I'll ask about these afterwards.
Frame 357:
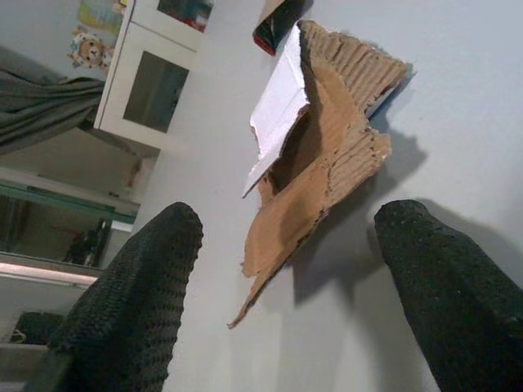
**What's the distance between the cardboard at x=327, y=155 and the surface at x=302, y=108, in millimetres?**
29

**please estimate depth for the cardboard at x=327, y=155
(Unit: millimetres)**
127

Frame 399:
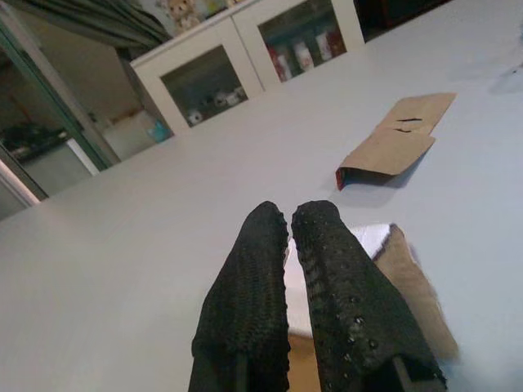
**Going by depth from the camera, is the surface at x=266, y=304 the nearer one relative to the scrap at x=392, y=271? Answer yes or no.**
yes

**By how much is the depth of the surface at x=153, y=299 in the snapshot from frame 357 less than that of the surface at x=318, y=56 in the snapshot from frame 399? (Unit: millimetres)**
985

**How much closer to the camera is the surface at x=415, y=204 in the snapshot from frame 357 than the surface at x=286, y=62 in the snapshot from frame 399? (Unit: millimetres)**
966

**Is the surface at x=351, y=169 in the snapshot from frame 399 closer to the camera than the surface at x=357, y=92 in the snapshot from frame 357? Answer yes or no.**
no

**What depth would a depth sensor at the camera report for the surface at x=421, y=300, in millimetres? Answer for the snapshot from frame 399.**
137

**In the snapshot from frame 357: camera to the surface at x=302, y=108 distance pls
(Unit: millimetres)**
144

